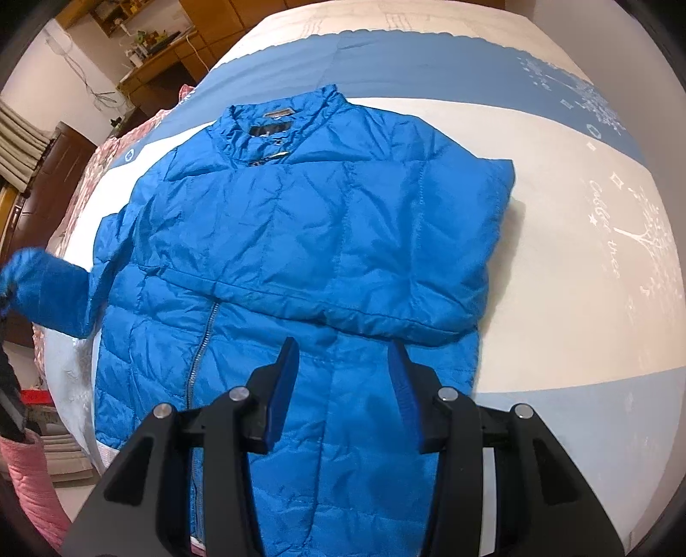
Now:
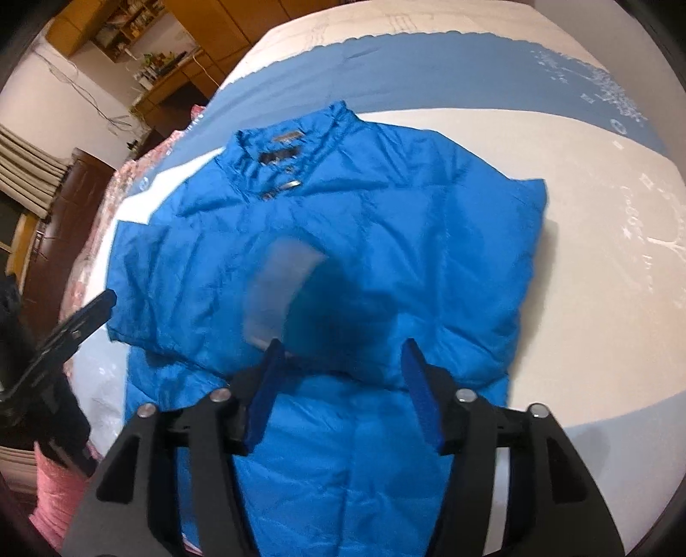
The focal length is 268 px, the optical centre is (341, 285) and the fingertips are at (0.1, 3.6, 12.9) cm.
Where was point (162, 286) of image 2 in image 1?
[143, 247]
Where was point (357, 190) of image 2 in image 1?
[342, 161]
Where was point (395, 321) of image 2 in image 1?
[372, 275]
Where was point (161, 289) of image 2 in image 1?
[141, 250]
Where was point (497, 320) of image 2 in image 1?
[467, 273]
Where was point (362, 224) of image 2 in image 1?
[345, 190]
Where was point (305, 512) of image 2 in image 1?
[280, 470]
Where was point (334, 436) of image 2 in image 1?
[310, 385]
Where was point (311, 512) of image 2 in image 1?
[286, 470]
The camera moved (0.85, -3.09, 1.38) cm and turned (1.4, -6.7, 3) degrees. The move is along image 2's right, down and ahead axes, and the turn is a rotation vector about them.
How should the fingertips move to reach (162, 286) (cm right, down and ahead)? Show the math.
In image 1: (143, 247)
Lens distortion: too large to triangulate
Depth by eye ≈ 24.7 cm
Right of the camera ≈ -19.7 cm
Down from the camera ≈ 0.1 cm
From the fingertips = (right, down, depth) − fingertips = (-19.7, 0.1, 24.7) − (0.1, 3.6, 12.9) = (-19.8, -3.5, 11.8) cm
Between the fingers? no
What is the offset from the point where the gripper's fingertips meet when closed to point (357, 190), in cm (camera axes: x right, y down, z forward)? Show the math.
In image 1: (342, 161)
Lens distortion: too large to triangulate
Depth by eye ≈ 23.0 cm
Right of the camera ≈ 1.4 cm
Down from the camera ≈ -8.5 cm
From the fingertips = (right, down, depth) − fingertips = (1.4, -8.5, 23.0) − (0.1, 3.6, 12.9) = (1.3, -12.1, 10.1) cm
Between the fingers? no
